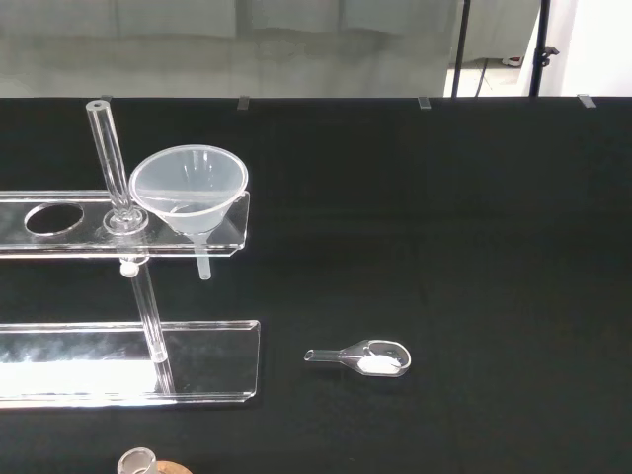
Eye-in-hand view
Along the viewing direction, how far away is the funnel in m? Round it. Approximately 0.50 m
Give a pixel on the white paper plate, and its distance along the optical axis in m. No white paper plate in view, so I can't say.
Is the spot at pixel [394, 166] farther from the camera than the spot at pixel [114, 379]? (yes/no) Yes
